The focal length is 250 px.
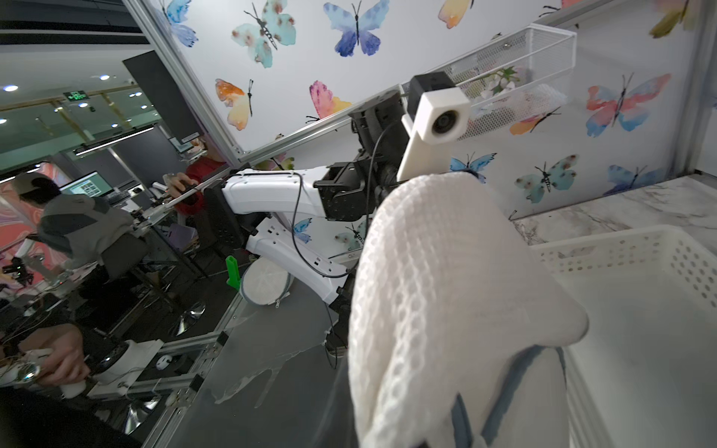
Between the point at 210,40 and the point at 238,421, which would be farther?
the point at 210,40

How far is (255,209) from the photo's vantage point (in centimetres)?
39.5

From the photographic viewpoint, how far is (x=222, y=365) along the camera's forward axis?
671mm

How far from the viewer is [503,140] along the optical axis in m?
0.640

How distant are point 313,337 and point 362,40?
2.178ft

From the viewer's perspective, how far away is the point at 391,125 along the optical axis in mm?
245

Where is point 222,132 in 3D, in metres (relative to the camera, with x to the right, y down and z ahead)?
(-0.358, -0.216, 0.647)

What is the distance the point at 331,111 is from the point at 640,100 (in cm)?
70.5

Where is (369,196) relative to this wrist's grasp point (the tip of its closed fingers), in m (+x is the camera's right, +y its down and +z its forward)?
(0.011, -0.079, 0.200)

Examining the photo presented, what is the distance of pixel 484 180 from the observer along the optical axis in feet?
2.290

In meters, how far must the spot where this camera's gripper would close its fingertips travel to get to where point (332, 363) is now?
0.516

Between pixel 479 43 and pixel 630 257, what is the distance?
0.482m

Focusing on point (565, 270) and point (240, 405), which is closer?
point (565, 270)

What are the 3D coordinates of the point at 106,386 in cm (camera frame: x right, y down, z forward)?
(-69.7, 42.2, 68.8)

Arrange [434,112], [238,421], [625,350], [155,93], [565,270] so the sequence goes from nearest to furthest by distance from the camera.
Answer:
[434,112] → [625,350] → [565,270] → [238,421] → [155,93]

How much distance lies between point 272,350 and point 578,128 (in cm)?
91.4

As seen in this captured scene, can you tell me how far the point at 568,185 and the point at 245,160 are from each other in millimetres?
868

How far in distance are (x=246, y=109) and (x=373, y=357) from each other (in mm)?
709

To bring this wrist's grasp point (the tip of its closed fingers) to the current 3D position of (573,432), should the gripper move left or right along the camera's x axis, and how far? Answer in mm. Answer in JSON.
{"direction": "right", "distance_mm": 278}

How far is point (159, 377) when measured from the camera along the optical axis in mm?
704

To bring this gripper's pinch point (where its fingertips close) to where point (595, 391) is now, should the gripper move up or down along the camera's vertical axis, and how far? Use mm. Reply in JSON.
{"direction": "down", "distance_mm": 170}

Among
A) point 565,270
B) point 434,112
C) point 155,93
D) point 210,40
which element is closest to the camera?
point 434,112

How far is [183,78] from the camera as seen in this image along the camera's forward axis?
582mm

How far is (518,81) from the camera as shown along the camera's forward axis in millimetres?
496

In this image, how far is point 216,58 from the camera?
23.07 inches

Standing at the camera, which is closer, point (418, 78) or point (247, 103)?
point (418, 78)

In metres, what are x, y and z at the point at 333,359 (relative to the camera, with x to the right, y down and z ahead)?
(-0.060, 0.282, 0.555)
